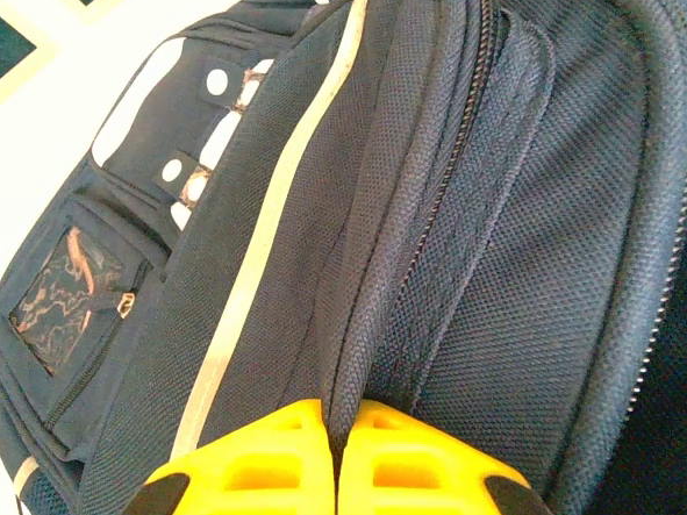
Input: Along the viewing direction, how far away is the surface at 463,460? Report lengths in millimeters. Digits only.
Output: 68
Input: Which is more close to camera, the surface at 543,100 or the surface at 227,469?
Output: surface at 227,469
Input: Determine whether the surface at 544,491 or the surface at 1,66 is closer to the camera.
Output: surface at 544,491
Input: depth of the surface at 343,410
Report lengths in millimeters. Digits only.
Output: 77
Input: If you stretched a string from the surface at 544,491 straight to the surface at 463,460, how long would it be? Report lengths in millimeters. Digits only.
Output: 20
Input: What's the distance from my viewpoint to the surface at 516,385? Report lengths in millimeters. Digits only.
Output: 82
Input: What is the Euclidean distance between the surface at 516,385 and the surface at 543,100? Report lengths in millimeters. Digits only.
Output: 56
